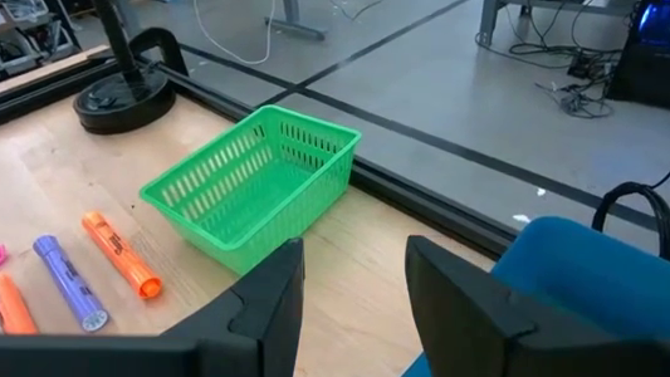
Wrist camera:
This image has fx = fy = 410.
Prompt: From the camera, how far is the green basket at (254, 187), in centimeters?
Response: 38.4 cm

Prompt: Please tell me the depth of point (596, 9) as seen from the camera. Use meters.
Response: 2.123 m

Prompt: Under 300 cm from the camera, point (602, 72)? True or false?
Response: true

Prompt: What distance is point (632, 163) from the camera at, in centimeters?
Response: 158.9 cm

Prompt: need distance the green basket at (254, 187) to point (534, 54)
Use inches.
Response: 96.4 in

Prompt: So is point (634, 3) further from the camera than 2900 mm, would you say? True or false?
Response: false

